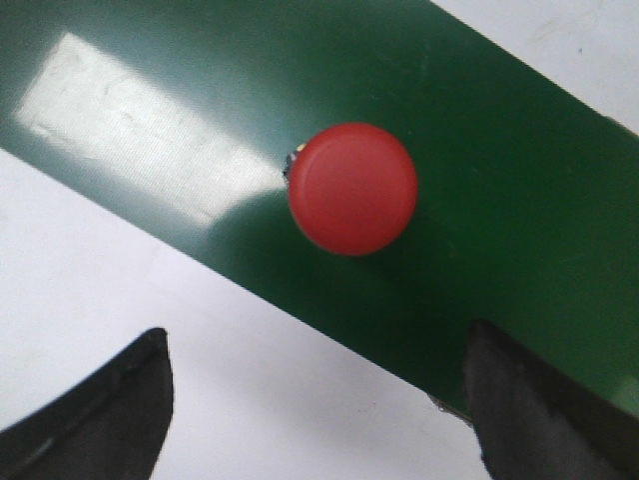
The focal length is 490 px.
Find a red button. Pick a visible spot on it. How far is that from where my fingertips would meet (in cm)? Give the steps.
Where the fingertips would meet: pixel (329, 363), depth ≈ 11.7 cm
Red button: pixel (353, 177), depth ≈ 12.0 cm
Forward = object depth − fingertip depth = 12.0 − 11.7 = 0.3 cm
Right of the fingertips ≈ 0.6 cm
Down from the fingertips ≈ -4.4 cm
Straight-line distance = √(forward² + right² + down²) = √(0.3² + 0.6² + (-4.4)²) = 4.5 cm
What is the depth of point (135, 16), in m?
0.207
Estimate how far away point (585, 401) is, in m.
0.080
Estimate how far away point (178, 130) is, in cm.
20.8
